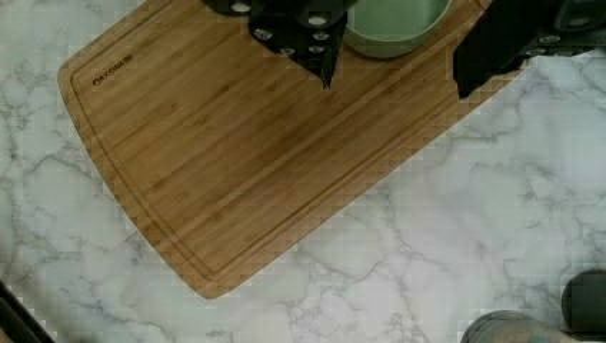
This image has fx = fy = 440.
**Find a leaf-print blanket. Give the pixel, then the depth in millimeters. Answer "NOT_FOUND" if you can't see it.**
NOT_FOUND

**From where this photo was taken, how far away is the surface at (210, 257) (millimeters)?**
About 424 mm

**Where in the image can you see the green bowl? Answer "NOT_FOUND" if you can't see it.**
(395, 25)

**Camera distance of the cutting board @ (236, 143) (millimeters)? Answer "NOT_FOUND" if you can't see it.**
About 440 mm

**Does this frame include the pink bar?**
No

